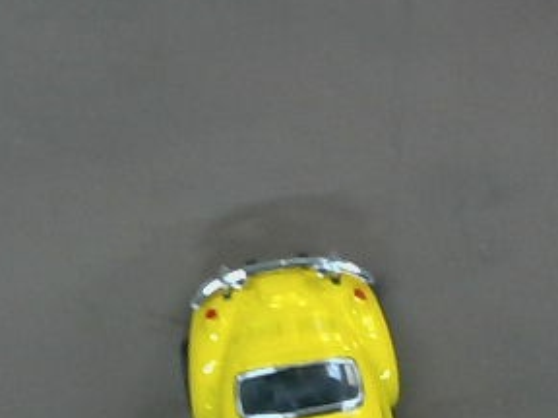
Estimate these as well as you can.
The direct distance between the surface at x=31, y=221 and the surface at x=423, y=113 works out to 4 inches.
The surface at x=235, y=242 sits 8 inches from the camera.
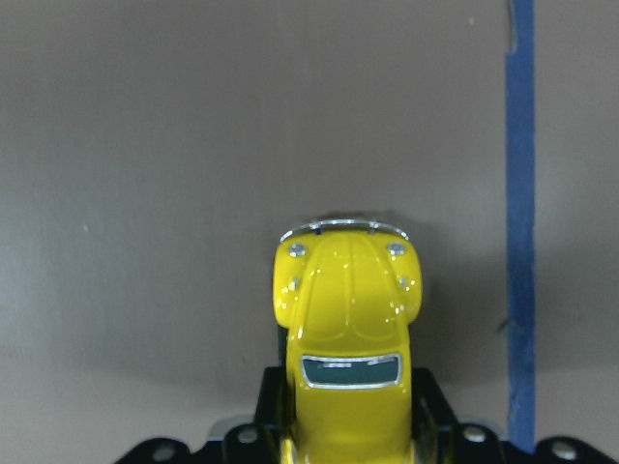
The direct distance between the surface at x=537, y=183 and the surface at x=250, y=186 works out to 4 inches.
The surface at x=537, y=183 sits 6 inches from the camera.
